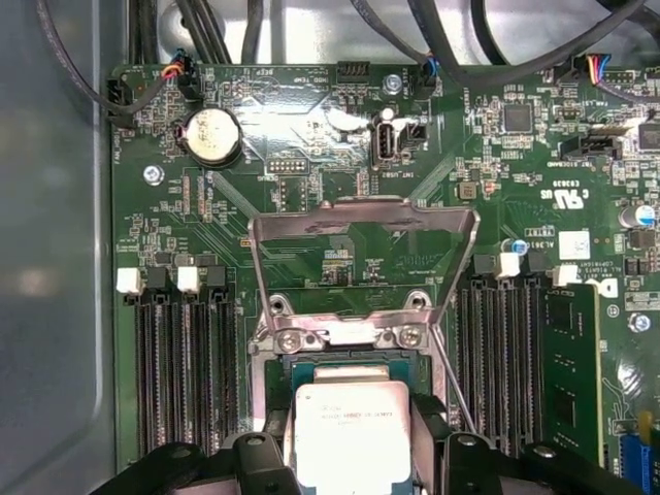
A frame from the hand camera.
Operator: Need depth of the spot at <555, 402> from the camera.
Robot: 0.153 m
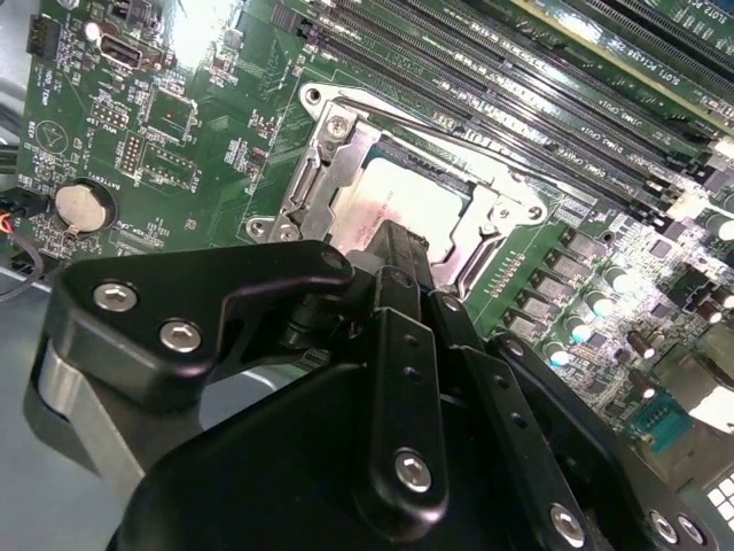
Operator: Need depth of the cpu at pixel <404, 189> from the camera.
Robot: 0.169 m
